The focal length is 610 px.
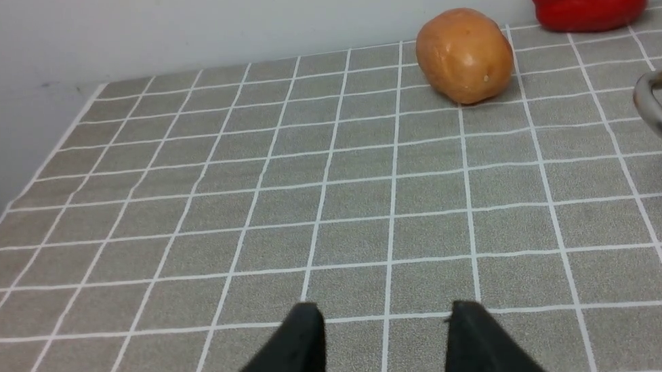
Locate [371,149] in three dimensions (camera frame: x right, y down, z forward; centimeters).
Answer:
(2.8, -2.5, 41.7)

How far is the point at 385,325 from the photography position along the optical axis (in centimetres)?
29.6

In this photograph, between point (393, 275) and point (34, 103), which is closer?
point (393, 275)

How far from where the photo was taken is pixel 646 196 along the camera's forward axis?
32.8 cm

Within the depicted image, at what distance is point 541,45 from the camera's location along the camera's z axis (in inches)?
18.95

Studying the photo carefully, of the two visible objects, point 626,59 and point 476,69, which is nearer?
point 476,69

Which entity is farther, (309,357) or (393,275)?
(393,275)

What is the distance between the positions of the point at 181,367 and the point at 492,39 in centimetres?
27.8

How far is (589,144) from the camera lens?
0.374 m

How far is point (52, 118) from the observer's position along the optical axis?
2.024 feet

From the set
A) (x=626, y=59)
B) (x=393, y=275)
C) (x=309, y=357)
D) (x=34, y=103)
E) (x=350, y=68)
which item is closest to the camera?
(x=309, y=357)

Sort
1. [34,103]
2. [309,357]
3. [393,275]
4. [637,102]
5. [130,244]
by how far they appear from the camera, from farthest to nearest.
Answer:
[34,103]
[130,244]
[393,275]
[637,102]
[309,357]

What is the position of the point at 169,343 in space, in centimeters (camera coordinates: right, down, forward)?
(-8.2, 8.0, 31.7)

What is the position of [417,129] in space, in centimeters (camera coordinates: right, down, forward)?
(6.1, -4.0, 42.5)

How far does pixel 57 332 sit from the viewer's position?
0.339 meters

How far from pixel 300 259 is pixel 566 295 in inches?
5.62

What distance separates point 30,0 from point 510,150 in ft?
1.383

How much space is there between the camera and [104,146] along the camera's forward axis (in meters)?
0.488

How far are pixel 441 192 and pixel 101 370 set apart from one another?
20.7 centimetres

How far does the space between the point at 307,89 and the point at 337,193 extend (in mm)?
143

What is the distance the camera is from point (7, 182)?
2.203 ft

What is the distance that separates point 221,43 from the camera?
55.6 centimetres

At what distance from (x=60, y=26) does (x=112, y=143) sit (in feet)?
0.460
